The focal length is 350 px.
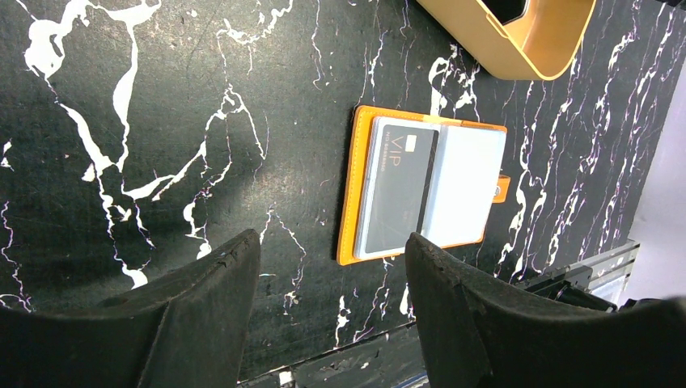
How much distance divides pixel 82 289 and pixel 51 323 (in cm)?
14.3

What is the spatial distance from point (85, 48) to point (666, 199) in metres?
0.774

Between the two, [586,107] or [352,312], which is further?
[586,107]

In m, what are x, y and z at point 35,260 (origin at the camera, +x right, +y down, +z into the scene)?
(-0.127, 0.027, 0.145)

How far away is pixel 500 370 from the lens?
2.50 inches

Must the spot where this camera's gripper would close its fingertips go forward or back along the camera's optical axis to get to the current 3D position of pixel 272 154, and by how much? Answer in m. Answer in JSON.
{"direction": "forward", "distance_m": 0.042}

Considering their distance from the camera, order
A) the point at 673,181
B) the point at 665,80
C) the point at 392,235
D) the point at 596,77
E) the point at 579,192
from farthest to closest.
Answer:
the point at 673,181 → the point at 665,80 → the point at 579,192 → the point at 596,77 → the point at 392,235

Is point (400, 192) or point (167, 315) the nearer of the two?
point (167, 315)

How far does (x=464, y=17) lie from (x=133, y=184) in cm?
20.1

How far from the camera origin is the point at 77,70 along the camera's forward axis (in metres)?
0.137

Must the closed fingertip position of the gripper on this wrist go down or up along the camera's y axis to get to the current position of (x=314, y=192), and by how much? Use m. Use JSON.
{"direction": "up", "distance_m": 0.020}

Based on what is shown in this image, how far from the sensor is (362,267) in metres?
0.253

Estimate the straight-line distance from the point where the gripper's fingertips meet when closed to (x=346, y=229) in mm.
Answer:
77

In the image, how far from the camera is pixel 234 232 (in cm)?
19.1

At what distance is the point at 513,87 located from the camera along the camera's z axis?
0.981ft

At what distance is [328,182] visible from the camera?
217mm

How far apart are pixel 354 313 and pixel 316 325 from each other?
0.033 metres

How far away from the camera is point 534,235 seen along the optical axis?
39.1 centimetres

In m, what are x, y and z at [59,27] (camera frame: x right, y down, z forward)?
(-0.105, -0.065, 0.131)

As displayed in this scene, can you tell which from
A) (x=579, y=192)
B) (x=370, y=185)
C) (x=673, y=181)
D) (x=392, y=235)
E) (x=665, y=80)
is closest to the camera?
(x=370, y=185)

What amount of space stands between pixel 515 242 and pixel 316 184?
10.37 inches

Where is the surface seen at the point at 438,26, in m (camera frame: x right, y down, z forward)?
(0.069, -0.115, 0.234)

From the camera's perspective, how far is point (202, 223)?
180 mm

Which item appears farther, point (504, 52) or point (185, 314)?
point (504, 52)

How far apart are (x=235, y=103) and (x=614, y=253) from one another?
2.153 ft

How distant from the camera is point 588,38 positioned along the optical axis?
34.8 cm

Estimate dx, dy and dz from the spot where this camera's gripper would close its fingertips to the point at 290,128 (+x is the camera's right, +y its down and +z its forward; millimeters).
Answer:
(-23, -56, 44)
